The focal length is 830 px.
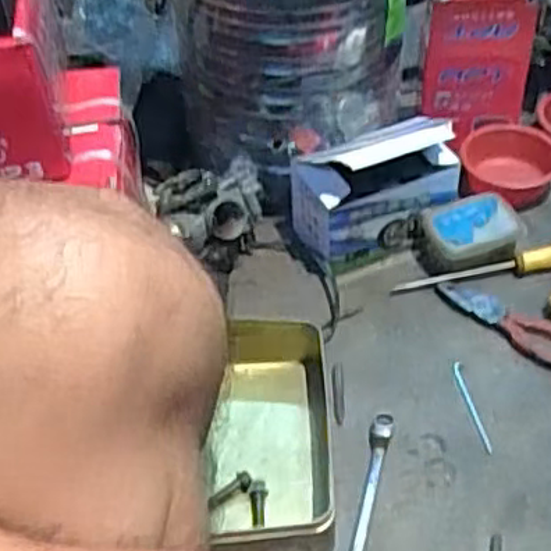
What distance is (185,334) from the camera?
277 millimetres

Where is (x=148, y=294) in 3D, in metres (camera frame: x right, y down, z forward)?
(-0.038, 0.006, 0.258)

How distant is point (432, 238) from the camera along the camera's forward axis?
2.895 ft

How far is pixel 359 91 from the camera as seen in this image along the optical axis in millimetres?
916

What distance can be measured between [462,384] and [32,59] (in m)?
0.48

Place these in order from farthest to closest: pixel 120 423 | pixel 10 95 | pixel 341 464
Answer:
pixel 341 464
pixel 10 95
pixel 120 423

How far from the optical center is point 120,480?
26.6cm

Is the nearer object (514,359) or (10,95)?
(10,95)

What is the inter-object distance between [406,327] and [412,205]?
14.3 centimetres

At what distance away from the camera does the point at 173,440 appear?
0.954 feet

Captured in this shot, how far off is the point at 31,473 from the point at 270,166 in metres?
0.74

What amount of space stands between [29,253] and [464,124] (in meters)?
0.88

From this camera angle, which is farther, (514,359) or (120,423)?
(514,359)

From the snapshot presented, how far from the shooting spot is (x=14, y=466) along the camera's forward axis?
9.67 inches

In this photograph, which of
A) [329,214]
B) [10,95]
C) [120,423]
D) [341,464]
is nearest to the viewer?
[120,423]

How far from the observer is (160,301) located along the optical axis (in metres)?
0.26

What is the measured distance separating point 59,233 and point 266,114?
0.69 metres

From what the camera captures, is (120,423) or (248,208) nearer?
(120,423)

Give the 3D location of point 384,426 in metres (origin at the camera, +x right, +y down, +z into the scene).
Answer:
(0.103, 0.140, 0.762)

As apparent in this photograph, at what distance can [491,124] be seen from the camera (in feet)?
3.39

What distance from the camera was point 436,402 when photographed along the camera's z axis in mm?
783

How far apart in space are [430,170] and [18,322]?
706 millimetres

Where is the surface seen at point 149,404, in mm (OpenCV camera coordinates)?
(-40, 41, 270)
